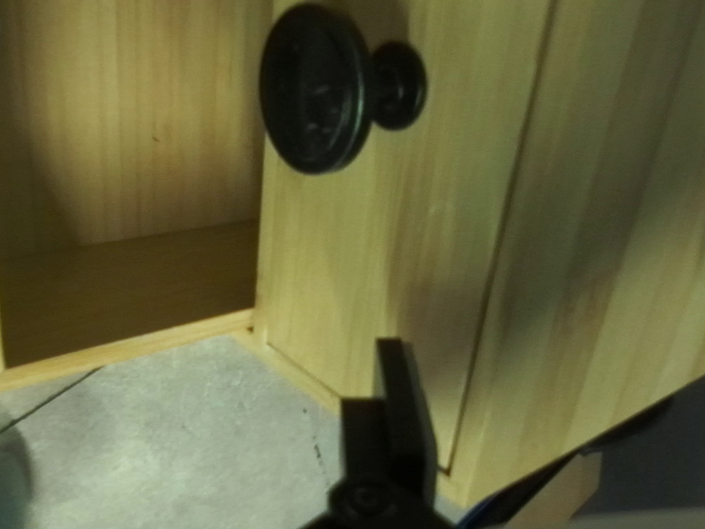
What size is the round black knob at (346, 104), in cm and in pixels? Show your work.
True size ≈ 3.2 cm
Opposite edges: (261, 65), (399, 129)
Size in the image = sqrt((399 - 261)^2 + (129 - 65)^2) = 152 px
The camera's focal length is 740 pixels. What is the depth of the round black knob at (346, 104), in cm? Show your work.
Distance = focal length * true size / size in the image = 740 * 3.2 / 152 = 15.6 cm
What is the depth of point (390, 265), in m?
0.165
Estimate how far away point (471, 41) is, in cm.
13.6
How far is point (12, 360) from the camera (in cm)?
17.6
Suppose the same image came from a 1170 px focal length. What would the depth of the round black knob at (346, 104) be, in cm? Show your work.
Distance = focal length * true size / size in the image = 1170 * 3.2 / 152 = 24.6 cm
